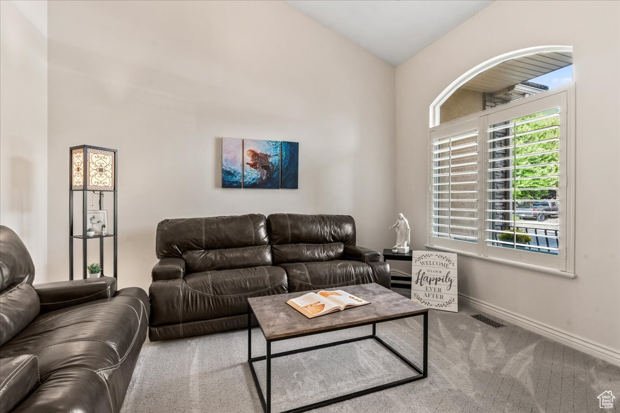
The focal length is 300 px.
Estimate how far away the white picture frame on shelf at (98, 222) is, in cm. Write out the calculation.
Opposite edges: (97, 209), (97, 235)
True size ≈ 22.7 cm
Apparent size = 235 − 209 = 26 px
Distance from the camera = focal length × true size ÷ apparent size = 300 × 22.7 ÷ 26 = 261.9 cm
